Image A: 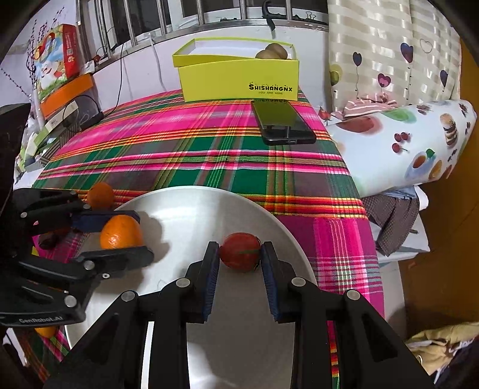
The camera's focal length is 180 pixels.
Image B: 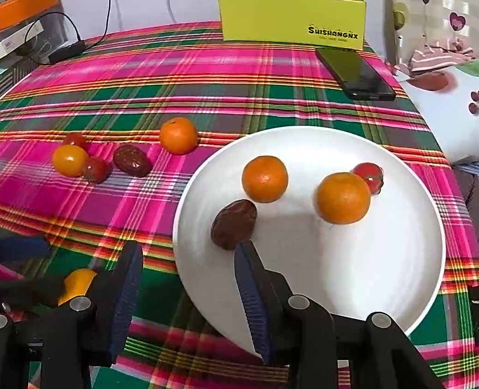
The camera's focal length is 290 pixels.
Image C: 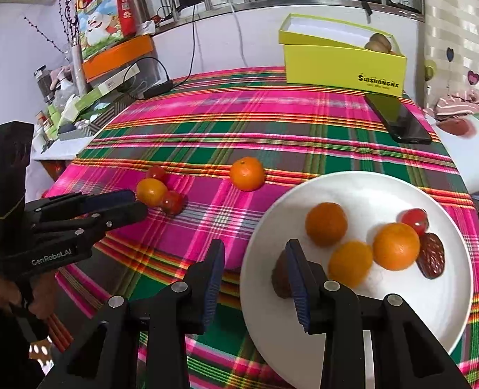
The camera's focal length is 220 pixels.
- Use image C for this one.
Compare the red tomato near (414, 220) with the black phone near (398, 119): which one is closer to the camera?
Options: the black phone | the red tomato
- the red tomato
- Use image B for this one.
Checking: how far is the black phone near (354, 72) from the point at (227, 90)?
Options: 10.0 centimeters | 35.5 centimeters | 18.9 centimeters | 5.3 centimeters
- 18.9 centimeters
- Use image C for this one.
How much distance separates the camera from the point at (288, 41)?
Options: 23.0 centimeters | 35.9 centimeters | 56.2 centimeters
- 35.9 centimeters
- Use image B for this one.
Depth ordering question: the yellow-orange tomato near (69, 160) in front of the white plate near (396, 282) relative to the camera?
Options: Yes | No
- No
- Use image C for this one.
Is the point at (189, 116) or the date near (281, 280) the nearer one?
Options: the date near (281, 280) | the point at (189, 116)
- the date near (281, 280)
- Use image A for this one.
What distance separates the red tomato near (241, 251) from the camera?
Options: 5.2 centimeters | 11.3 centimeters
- 11.3 centimeters
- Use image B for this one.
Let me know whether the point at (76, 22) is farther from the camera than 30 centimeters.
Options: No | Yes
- Yes
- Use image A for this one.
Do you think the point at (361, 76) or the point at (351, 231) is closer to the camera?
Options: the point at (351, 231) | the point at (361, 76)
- the point at (351, 231)
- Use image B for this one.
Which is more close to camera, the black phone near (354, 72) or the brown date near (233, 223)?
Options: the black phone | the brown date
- the brown date
